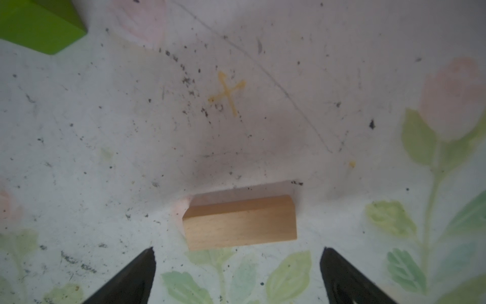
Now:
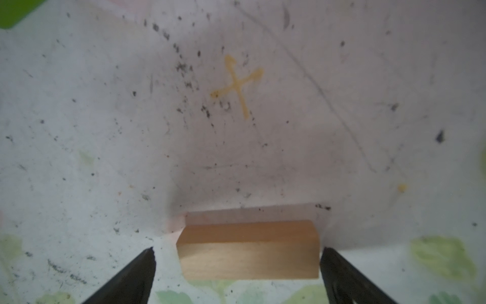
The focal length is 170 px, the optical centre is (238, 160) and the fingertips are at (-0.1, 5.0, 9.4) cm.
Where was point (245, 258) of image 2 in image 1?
[238, 226]
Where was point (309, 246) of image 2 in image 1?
[287, 210]
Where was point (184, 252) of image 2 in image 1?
[189, 225]
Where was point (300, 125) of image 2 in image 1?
[275, 119]
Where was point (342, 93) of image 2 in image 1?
[302, 95]
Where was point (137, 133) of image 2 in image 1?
[151, 131]
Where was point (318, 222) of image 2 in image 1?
[294, 196]
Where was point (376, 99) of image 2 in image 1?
[325, 99]
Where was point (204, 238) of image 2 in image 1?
[205, 212]
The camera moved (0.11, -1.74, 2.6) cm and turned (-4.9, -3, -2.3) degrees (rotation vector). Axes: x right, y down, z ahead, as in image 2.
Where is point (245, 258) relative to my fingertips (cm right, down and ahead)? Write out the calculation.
Match in image 1: (238, 226)
Lens distortion: small
Corrected for the turn = (238, 226) rotated by (4.9, 3, 2.3) degrees = (244, 210)
Disparity in y = 210 - 258 = -48 px
Pixels from centre = 210 - 160 = 50 px
Depth = (focal length * move down - pixels from centre * move ahead) / disparity = (170 * (-1.74) - 50 * 2.6) / (-48) = (-295.8 - 130) / (-48) = -425.8 / (-48) = 8.9 cm
Right of the camera ~ 0.4 cm
Down from the camera ~ 4.8 cm
Offset = (right, down, depth) - fingertips = (0.4, 4.8, 8.9) - (-0.1, 5.0, 9.4) = (0.5, -0.2, -0.5) cm
Between the fingers? yes
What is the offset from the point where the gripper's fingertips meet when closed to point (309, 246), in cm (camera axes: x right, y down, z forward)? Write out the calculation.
Match in image 1: (287, 210)
Lens distortion: small
Corrected for the turn = (287, 210) rotated by (4.9, 3, 2.3) degrees = (294, 197)
Disparity in y = 197 - 246 = -49 px
Pixels from centre = 197 - 160 = 37 px
Depth = (focal length * move down - pixels from centre * move ahead) / disparity = (170 * (-1.74) - 37 * 2.6) / (-49) = (-295.8 - 96.2) / (-49) = -392 / (-49) = 8.0 cm
Right of the camera ~ 3.3 cm
Down from the camera ~ 3.7 cm
Offset = (right, down, depth) - fingertips = (3.3, 3.7, 8.0) - (-0.1, 5.0, 9.4) = (3.4, -1.3, -1.4) cm
Between the fingers? no
